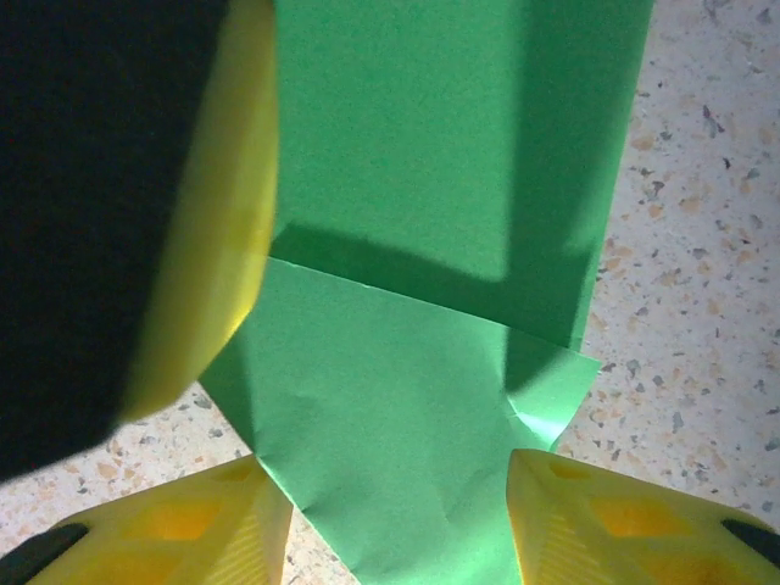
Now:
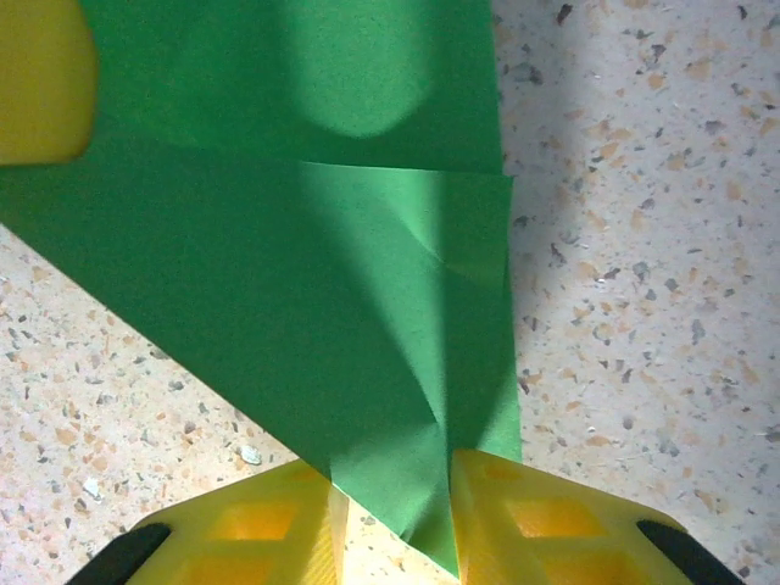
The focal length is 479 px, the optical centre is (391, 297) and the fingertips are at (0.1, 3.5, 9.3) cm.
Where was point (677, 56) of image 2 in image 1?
[673, 192]
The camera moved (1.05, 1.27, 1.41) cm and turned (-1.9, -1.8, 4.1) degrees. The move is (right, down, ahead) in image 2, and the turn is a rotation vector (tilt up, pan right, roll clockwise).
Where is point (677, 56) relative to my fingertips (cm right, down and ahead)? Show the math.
Same point in image 1: (673, 192)
Lens distortion: small
Without the rotation = (673, 192) rotated by (1.9, 1.8, -4.1) degrees = (687, 152)
Disparity in y = 152 − 56 = 96 px
Pixels from centre = 152 − 297 = -145 px
Depth = (focal length × move down − pixels from centre × move ahead) / disparity = (479 × 1.27 − (-145) × 1.41) / 96 = (608.33 − (-204.45)) / 96 = 812.78 / 96 = 8.5 cm
Right of the camera = (x − centre x) × depth / focal length = (677 − 391) × 8.5 / 479 = 5.1 cm
Down from the camera = (y − centre y) × depth / focal length = (56 − 297) × 8.5 / 479 = -4.3 cm
From the fingertips = (right, down, depth) − fingertips = (5.1, -4.3, 8.5) − (0.1, 3.5, 9.3) = (5.0, -7.8, -0.8) cm
Between the fingers? no
